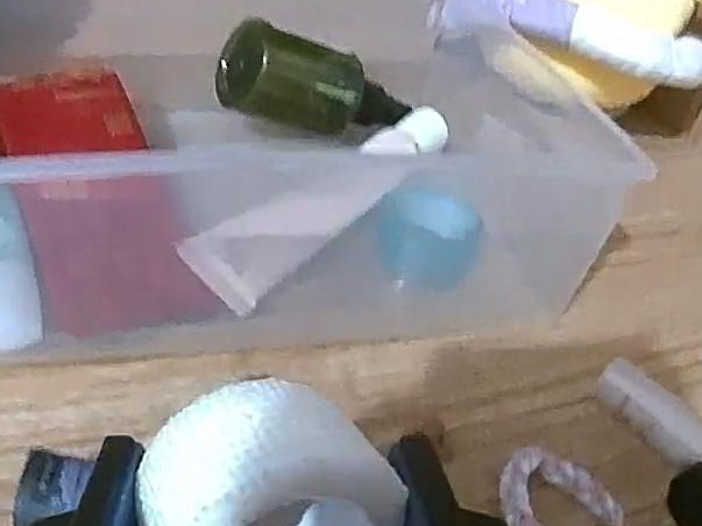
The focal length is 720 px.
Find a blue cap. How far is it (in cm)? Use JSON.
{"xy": [429, 235], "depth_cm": 20.4}
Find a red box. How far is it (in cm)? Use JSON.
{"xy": [68, 113], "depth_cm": 26.3}
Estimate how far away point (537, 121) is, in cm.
26.5
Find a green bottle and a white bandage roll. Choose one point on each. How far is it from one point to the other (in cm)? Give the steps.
Green bottle: at (295, 78), depth ≈ 28.9 cm
White bandage roll: at (260, 497), depth ≈ 9.7 cm
Difference in the image plane ≈ 11.4 cm
Depth difference = 28.9 - 9.7 = 19.2 cm
Straight-line distance = √(difference in the image plane² + depth difference²) = √(11.4² + 19.2²) = 22.3 cm
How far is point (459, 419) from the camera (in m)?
0.217
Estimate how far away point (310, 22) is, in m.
0.313
